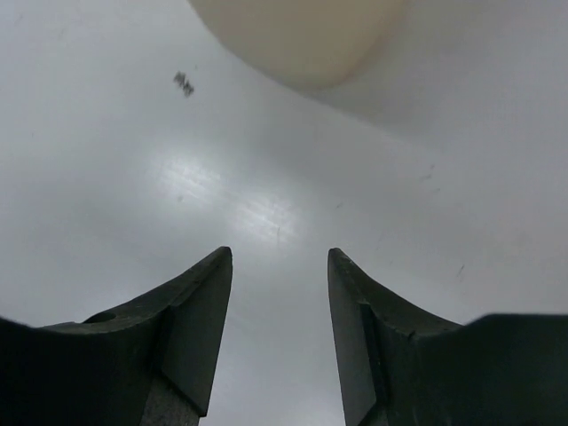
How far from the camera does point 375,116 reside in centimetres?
32.5

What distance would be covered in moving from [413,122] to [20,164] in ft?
1.353

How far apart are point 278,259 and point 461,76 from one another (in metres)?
0.239

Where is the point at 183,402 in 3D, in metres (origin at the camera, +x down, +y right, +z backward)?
(0.048, -0.027, -0.086)

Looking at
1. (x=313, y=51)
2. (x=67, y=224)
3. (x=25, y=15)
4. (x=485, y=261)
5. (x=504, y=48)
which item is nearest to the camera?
(x=313, y=51)

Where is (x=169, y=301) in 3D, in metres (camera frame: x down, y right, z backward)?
(0.023, -0.031, -0.087)

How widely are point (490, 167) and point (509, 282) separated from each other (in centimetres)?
9.9

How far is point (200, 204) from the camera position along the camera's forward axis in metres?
0.336

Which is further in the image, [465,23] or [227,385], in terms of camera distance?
[465,23]

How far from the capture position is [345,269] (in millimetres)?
114

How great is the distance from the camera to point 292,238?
0.317 meters

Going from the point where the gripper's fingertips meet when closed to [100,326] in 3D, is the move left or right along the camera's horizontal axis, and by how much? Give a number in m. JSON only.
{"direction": "left", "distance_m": 0.031}

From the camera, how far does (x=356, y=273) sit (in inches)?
4.33

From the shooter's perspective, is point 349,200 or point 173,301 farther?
point 349,200

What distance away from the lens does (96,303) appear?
1.096 feet

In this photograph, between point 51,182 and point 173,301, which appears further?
point 51,182

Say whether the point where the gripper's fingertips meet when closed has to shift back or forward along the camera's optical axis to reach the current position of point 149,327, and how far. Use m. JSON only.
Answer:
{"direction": "back", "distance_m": 0.081}

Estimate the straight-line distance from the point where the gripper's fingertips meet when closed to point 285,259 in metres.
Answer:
0.168

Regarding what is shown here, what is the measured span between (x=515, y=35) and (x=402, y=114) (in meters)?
0.128

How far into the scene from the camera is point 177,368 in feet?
0.267

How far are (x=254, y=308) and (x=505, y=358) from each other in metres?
0.295

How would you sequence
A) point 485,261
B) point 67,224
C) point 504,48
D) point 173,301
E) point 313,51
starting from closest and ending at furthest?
point 173,301 → point 313,51 → point 485,261 → point 504,48 → point 67,224

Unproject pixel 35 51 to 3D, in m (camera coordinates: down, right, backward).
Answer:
(-0.185, -0.298, -0.400)

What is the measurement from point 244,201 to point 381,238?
0.130 metres

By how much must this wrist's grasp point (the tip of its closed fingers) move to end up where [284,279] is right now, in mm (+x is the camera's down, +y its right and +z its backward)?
(42, -1, -163)

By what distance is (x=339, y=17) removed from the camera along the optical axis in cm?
24.3

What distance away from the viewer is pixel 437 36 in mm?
331
